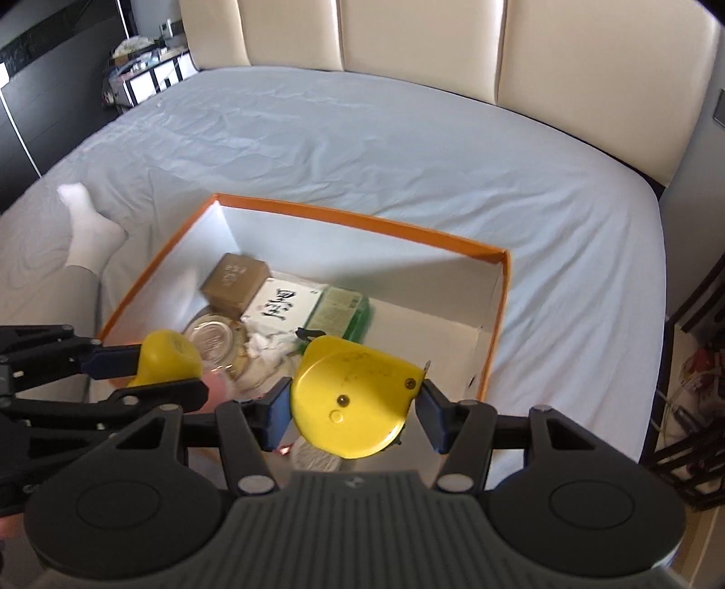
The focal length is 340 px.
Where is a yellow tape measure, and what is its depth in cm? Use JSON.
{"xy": [354, 399], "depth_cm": 12.5}
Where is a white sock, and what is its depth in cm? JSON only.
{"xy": [89, 226], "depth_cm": 43.7}
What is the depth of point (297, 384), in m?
0.128
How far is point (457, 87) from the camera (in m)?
0.687
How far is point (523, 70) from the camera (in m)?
0.550
